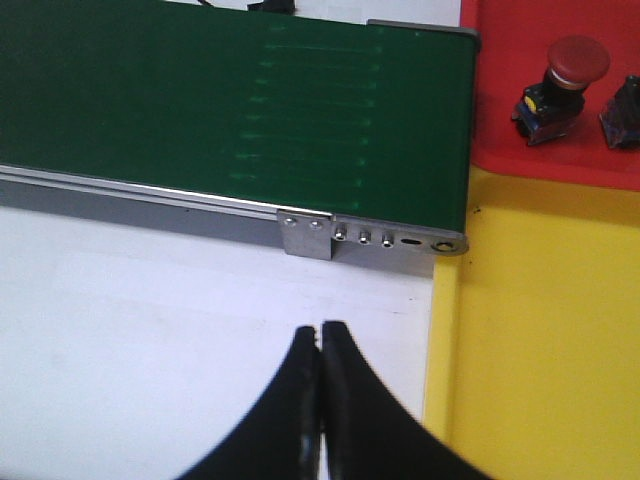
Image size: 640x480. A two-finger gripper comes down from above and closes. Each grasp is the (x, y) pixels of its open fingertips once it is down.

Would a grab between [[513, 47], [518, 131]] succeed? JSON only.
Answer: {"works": false, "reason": "slips"}

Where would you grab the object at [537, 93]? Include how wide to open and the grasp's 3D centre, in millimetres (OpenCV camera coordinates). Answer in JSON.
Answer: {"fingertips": [[533, 45], [589, 133]], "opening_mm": 81, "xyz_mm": [167, -97, 341]}

